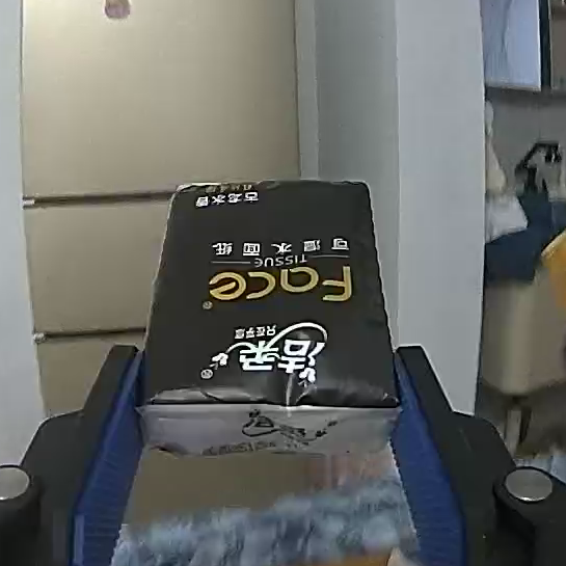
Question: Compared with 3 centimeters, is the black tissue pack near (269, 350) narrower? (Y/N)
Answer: N

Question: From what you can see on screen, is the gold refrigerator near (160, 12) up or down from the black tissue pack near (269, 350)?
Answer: Up

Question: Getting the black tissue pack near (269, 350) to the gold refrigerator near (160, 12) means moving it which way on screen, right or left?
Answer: Left

